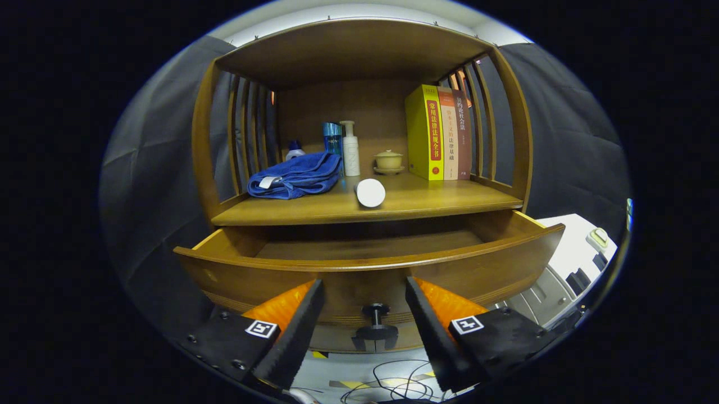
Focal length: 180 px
Calculate the distance from point (272, 124) to point (265, 109). (Unit: inches) Round it.
Answer: approx. 3 in
Who's closer to the camera, point (233, 152) or point (265, 109)?
Answer: point (233, 152)
Which is nearer in depth, point (267, 252) or point (272, 124)?
Answer: point (267, 252)
Ranking point (247, 279) and point (299, 151) by distance from the camera, which comes out farther?
Answer: point (299, 151)
Could you check if point (303, 93) is closer to the camera than 30 in? Return a boolean.
Answer: true
